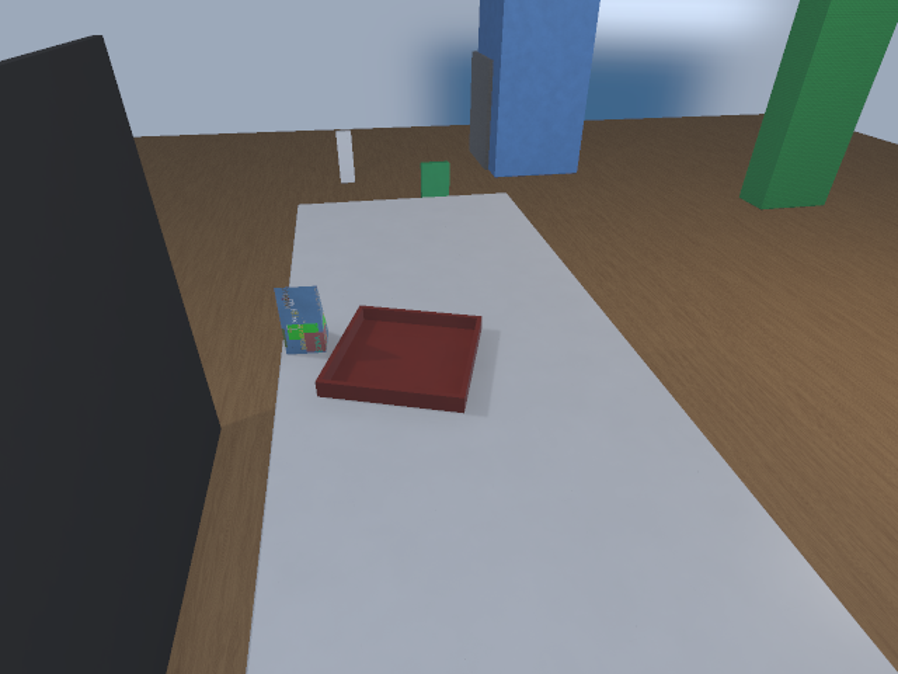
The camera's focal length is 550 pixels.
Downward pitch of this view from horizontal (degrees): 34
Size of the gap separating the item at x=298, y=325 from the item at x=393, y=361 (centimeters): 2
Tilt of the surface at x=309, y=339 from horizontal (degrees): 90
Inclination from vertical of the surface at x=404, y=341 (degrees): 90
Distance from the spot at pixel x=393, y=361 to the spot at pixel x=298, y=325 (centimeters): 15
